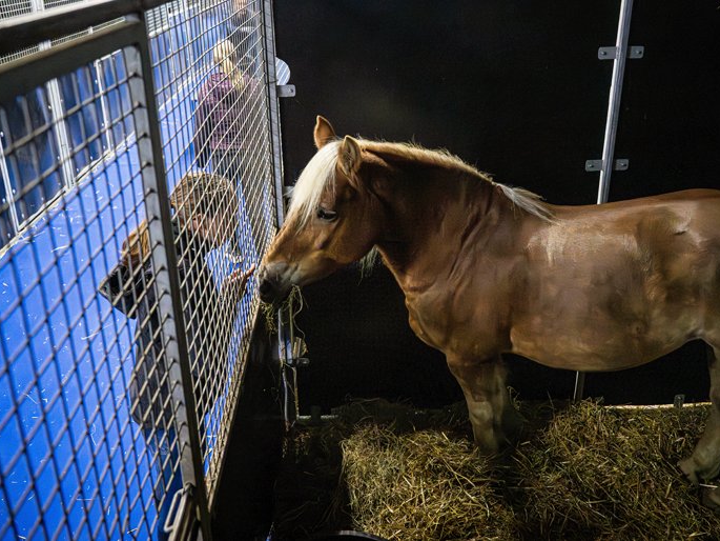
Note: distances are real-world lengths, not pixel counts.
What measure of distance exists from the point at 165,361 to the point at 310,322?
5.33ft

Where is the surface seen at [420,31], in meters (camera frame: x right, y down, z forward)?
(0.21, -0.84, 2.29)

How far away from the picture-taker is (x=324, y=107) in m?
2.41

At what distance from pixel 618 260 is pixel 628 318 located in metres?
0.18

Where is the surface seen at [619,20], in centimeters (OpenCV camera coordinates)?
(90, -87, 227)

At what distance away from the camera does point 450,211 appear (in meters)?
2.08

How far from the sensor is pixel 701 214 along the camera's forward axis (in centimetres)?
190

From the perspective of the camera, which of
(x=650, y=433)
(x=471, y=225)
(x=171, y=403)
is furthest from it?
(x=650, y=433)

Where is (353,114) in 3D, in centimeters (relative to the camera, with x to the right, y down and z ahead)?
(-2, -58, 242)

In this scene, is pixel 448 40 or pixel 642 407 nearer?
pixel 448 40

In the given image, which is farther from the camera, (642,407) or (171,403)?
(642,407)

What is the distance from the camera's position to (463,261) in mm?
2092

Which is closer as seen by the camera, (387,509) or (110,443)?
(387,509)

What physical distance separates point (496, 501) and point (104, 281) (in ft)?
5.52

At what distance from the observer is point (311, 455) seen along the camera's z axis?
2608mm

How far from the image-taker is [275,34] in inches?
91.2

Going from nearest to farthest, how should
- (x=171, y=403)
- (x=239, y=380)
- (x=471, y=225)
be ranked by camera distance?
(x=171, y=403) < (x=239, y=380) < (x=471, y=225)

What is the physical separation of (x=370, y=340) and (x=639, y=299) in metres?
1.15

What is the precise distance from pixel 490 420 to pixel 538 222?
72 centimetres

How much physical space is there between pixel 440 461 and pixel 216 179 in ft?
4.69

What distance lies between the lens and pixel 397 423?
2.69 metres

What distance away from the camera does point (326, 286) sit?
266 centimetres

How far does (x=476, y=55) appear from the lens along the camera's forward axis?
233 centimetres
